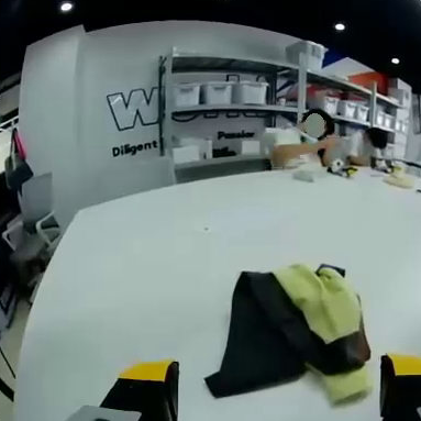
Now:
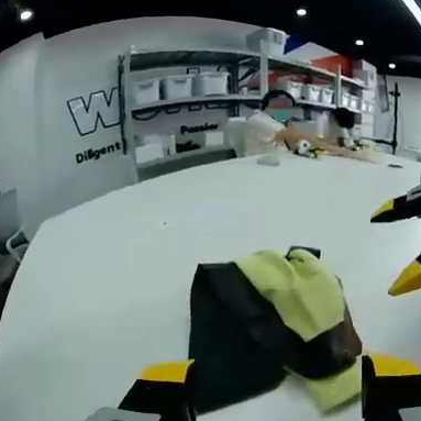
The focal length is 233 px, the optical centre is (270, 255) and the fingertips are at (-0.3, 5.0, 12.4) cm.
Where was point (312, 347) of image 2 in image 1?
[330, 349]
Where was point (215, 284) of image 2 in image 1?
[255, 290]
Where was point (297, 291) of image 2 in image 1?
[324, 303]
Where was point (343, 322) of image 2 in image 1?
[357, 332]
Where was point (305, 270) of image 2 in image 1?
[331, 286]
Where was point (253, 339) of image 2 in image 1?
[283, 337]
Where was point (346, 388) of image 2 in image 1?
[354, 385]
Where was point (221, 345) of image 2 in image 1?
[255, 341]
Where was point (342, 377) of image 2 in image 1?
[352, 375]
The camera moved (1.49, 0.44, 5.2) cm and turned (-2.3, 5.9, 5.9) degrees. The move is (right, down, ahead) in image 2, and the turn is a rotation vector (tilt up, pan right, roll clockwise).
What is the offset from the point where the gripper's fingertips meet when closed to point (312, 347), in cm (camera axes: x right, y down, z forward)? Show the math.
In image 1: (330, 349)
Lens distortion: too large to triangulate
Depth by eye: about 20.1 cm
Right of the camera: about 3.9 cm
Down from the camera: about 8.5 cm
From the fingertips = (right, down, depth) - fingertips = (3.9, 8.5, 20.1) - (-0.3, 5.0, 12.4) = (4.2, 3.5, 7.7) cm
Would the fingertips close on that exact spot? no
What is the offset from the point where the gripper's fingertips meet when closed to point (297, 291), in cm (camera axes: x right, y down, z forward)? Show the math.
In image 1: (324, 303)
Lens distortion: small
Without the rotation = (324, 303) rotated by (2.3, -5.9, -5.9) degrees = (303, 288)
Disparity in x = 303 - 297 = 6 px, too small to triangulate
Depth by eye: about 24.2 cm
Right of the camera = (x - centre x) * depth / focal length = (297 - 270) * 24.2 / 233 = 2.8 cm
Down from the camera = (y - centre y) * depth / focal length = (291 - 255) * 24.2 / 233 = 3.7 cm
From the fingertips = (right, down, depth) - fingertips = (2.8, 3.7, 24.2) - (-0.3, 5.0, 12.4) = (3.1, -1.3, 11.8) cm
Would the fingertips close on that exact spot? no
